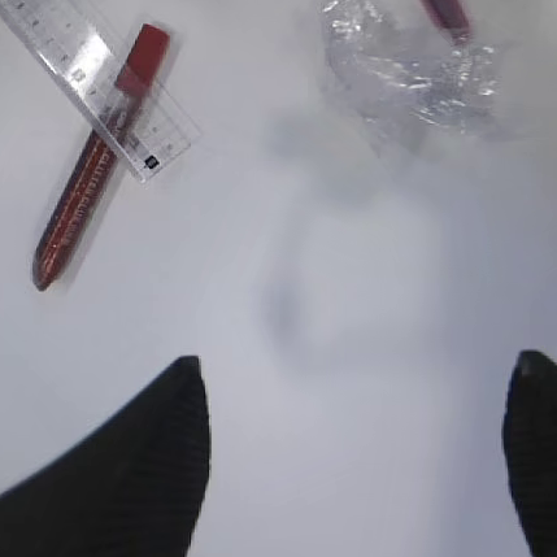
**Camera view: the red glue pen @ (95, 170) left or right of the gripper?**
left

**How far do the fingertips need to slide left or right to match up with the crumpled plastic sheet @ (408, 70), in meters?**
right: 0.030 m

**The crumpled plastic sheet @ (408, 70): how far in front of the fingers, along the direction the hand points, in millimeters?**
roughly 208 mm

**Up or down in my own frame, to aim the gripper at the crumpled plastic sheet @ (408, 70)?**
up

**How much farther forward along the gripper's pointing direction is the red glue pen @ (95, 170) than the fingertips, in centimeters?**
roughly 18.1 cm

